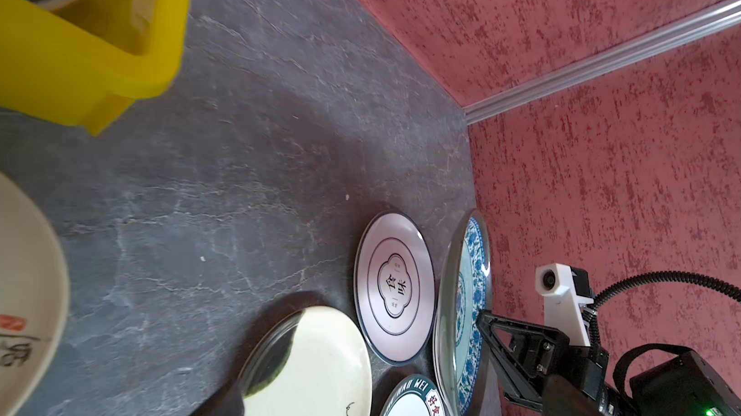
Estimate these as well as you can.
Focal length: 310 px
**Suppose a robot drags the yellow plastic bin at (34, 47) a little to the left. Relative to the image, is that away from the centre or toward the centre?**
Away from the centre

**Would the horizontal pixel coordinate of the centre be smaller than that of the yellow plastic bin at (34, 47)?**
No

